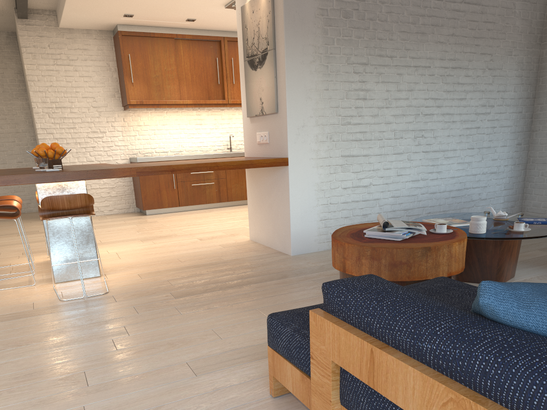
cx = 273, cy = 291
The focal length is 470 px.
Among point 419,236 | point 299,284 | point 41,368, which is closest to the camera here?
point 41,368

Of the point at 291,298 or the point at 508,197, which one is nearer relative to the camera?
the point at 291,298

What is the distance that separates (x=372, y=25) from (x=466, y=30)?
3.91 ft

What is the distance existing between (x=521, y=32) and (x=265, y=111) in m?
3.09

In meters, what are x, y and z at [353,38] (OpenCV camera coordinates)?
(0.73, -2.30, 4.23)

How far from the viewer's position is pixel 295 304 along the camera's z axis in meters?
3.18

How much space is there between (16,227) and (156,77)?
3150mm

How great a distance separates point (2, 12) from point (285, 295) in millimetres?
6731

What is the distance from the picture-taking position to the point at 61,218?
3.41 metres

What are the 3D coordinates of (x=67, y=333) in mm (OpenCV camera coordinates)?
(-1259, 257, 2840)

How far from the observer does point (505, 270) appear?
3.36 m

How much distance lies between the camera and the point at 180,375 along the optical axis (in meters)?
2.27

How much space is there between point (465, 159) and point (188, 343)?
13.5ft

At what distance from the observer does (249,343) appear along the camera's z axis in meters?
2.59

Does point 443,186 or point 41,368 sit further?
point 443,186

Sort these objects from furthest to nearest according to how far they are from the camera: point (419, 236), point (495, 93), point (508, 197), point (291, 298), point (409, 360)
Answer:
point (508, 197)
point (495, 93)
point (291, 298)
point (419, 236)
point (409, 360)

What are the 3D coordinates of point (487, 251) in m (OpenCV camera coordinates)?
(1.53, -0.29, 3.33)

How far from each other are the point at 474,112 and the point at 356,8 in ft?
6.02

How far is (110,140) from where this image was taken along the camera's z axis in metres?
7.61

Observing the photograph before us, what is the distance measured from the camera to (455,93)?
492 cm

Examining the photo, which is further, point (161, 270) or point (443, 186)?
point (443, 186)

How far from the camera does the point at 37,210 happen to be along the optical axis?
28.8ft

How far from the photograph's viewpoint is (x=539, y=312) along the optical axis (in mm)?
1022
